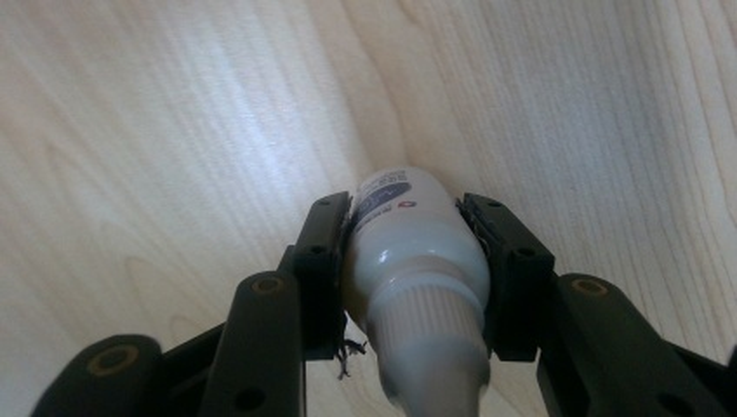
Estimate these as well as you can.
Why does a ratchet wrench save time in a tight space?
It can turn a fastener with short back-and-forth swings without being lifted off and reset.
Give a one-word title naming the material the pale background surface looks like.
Wood
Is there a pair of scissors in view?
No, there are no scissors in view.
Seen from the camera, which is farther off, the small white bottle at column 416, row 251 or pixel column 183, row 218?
pixel column 183, row 218
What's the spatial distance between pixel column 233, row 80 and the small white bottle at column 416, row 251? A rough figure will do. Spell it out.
three inches
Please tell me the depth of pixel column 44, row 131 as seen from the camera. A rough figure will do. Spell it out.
five inches
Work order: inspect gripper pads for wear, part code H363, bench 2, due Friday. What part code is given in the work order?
H363
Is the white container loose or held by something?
held between the jaws
